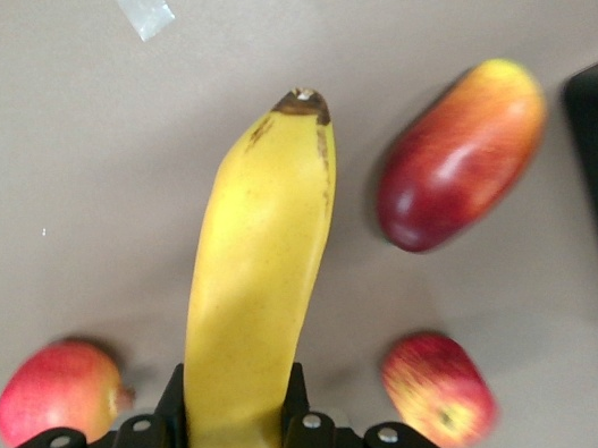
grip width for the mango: 63 millimeters
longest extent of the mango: 117 millimeters
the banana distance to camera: 122 millimeters
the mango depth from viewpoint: 234 millimeters
